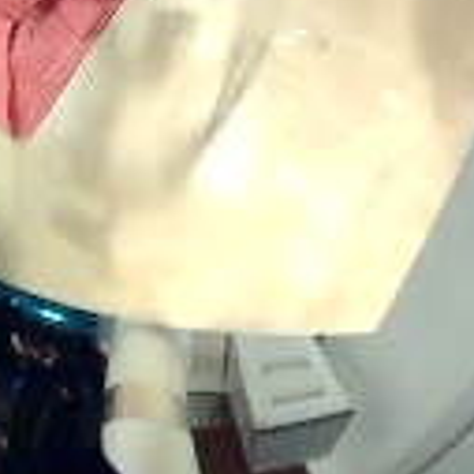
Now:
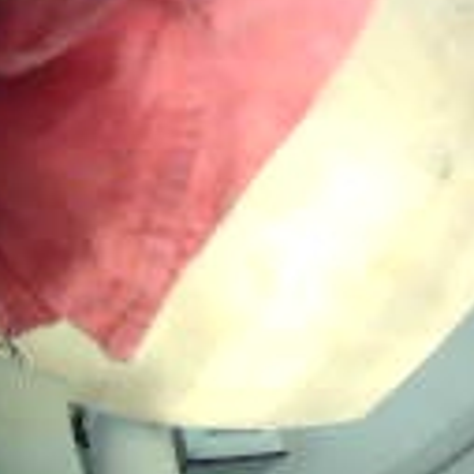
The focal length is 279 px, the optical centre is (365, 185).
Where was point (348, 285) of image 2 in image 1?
[273, 157]
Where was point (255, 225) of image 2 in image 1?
[178, 110]
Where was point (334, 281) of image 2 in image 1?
[257, 153]
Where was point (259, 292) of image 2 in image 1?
[197, 167]
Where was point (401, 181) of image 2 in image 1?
[280, 58]
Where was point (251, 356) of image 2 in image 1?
[214, 234]
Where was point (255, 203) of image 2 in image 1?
[173, 94]
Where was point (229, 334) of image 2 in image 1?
[187, 209]
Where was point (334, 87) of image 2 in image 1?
[201, 8]
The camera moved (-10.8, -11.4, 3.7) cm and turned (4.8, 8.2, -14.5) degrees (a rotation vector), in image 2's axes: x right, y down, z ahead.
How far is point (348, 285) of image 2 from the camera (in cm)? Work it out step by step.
Match in image 1: (273, 157)
Lens distortion: small
Without the rotation = (273, 157) rotated by (-4.8, -8.2, 14.5) degrees = (235, 151)
Shift in y = 151 - 285 = -134 px
Pixels from centre = 151 - 185 = -34 px
Depth = (focal length * move down - pixels from centre * move ahead) / shift = (279 * (-11.4) - (-34) * 3.7) / (-134) = (-3180.6 - (-125.8)) / (-134) = -3054.8 / (-134) = 22.8 cm
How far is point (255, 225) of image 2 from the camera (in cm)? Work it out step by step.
Match in image 1: (178, 110)
Lens distortion: too large to triangulate
Depth by eye ~ 15.6 cm
